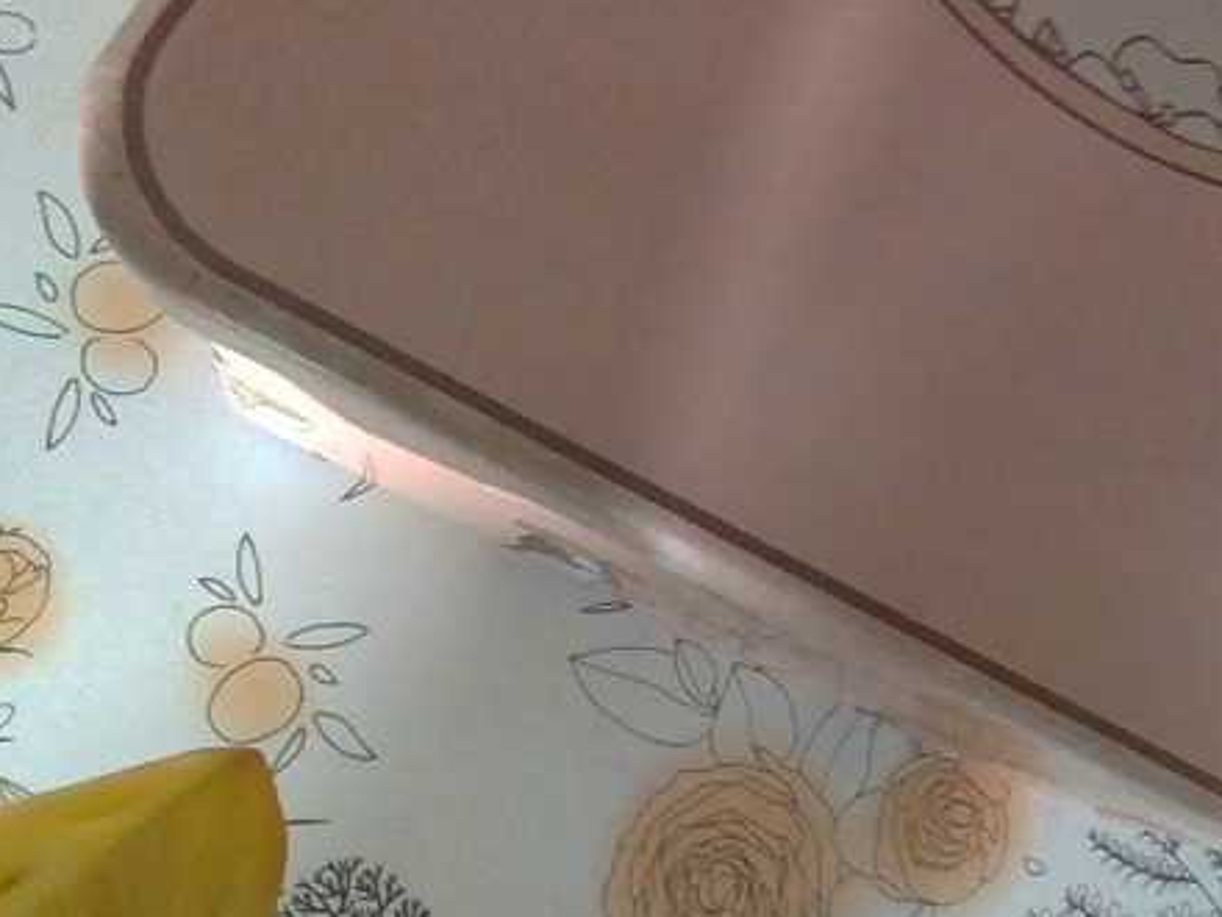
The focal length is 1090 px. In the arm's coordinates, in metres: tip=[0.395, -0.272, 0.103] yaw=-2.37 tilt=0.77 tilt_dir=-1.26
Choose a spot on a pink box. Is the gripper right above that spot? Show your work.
Pink box: pixel (829, 229)
Spot straight below the gripper: (559, 727)
Error right in the picture ≈ 0.004 m
Error up in the picture ≈ 0.051 m
Picture right, in the arm's axes = (cos(yaw), sin(yaw)) = (cos(-2.37), sin(-2.37)) = (-0.717, -0.697)
Picture up, in the arm's axes = (-sin(yaw), cos(yaw)) = (0.697, -0.717)
Move = error right × picture right + error up × picture up = 0.004 × (-0.717, -0.697) + 0.051 × (0.697, -0.717) = (0.033, -0.039) m
New position = tip + move = (0.395, -0.272) + (0.033, -0.039) = (0.428, -0.311) m
Distance to move = √(0.033² + (-0.039)²) = 0.051 m
Lined up (within 0.02 m)? 0.051 ≥ 0.02, so no
